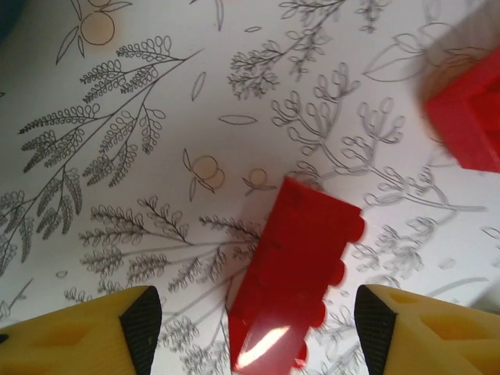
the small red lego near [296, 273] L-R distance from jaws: right: 1 cm
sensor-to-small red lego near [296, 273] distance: 9 cm
